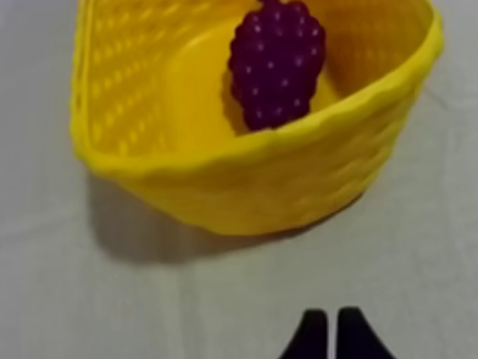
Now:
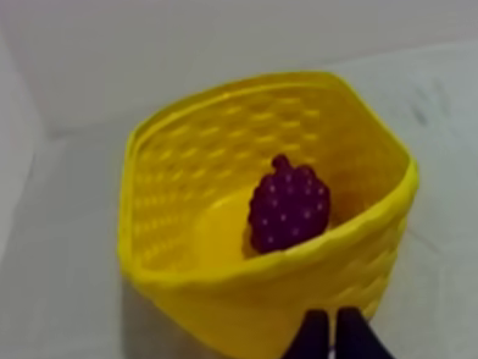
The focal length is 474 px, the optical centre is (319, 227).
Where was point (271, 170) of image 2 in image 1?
[256, 5]
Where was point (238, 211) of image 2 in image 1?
[218, 49]
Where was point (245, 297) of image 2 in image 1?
[227, 180]
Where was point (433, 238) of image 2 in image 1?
[442, 94]
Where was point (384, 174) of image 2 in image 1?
[395, 21]
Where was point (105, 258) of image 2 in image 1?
[68, 111]
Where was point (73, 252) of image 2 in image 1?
[33, 107]
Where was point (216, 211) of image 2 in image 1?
[191, 51]
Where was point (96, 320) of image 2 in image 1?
[60, 187]
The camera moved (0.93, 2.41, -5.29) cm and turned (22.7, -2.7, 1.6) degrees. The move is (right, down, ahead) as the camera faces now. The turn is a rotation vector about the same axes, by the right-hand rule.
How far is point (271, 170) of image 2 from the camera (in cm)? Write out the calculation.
In image 1: (256, 5)
Lens distortion: too large to triangulate
Depth by eye ≈ 46.3 cm
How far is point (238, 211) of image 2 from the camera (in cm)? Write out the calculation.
In image 1: (218, 49)
Lens distortion: too large to triangulate
Depth by eye ≈ 44.8 cm
